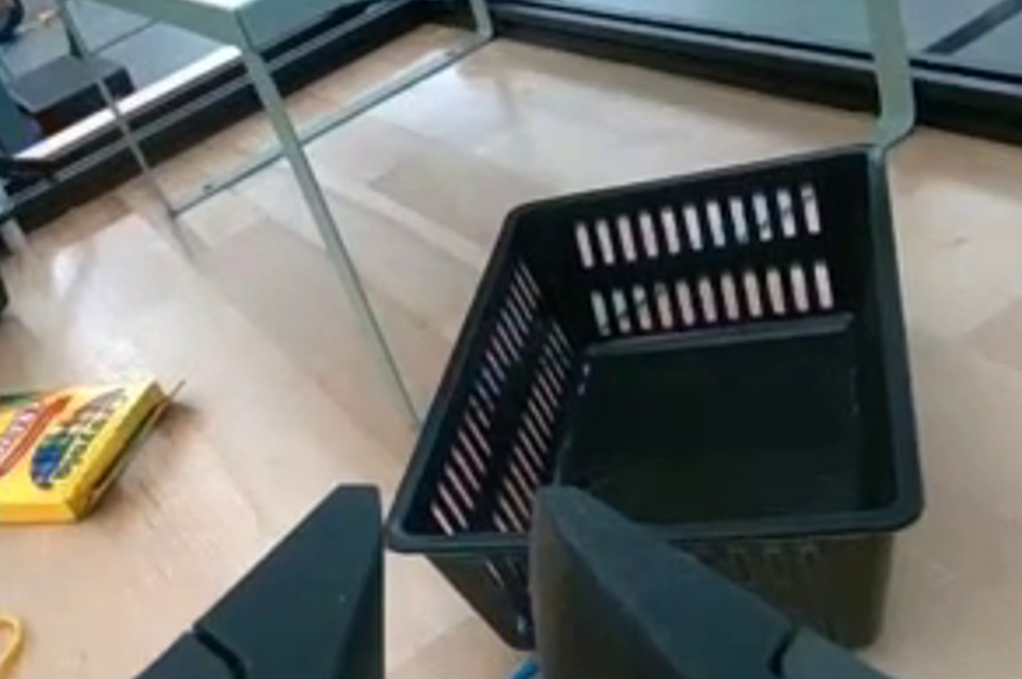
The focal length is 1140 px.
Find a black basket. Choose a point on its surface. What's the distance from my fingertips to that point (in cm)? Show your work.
Where the fingertips would meet: pixel (473, 539), depth ≈ 10.9 cm
Black basket: pixel (691, 404), depth ≈ 34.1 cm
Forward = object depth - fingertip depth = 34.1 - 10.9 = 23.2 cm
Right of the fingertips ≈ 8.8 cm
Down from the fingertips ≈ -0.1 cm
Straight-line distance = √(forward² + right² + down²) = √(23.2² + 8.8² + (-0.1)²) = 24.8 cm
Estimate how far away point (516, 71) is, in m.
0.63
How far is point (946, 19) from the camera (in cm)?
242.5
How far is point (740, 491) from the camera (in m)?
0.30
